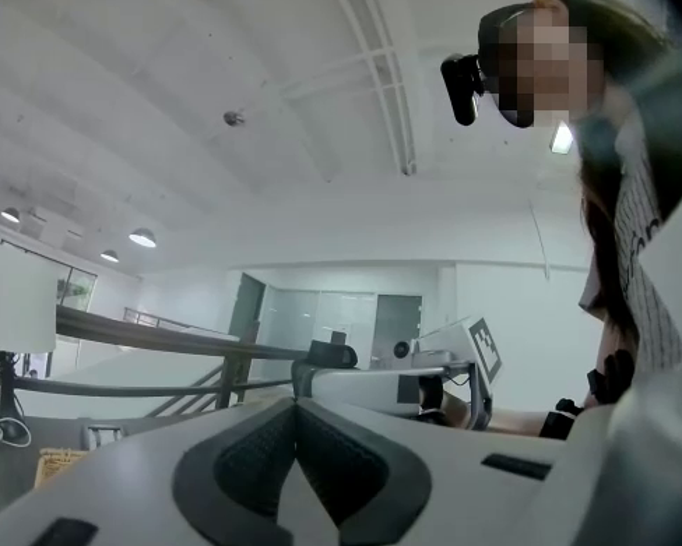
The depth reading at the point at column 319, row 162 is 282 cm.
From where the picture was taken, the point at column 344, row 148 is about 266 cm away.
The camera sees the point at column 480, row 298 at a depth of 201 cm.
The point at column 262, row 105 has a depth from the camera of 203 cm.
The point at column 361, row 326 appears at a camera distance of 407 cm.
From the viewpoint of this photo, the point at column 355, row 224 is 272 cm away.
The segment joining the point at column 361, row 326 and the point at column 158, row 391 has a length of 378 cm.
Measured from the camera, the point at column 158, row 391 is 49 cm away.
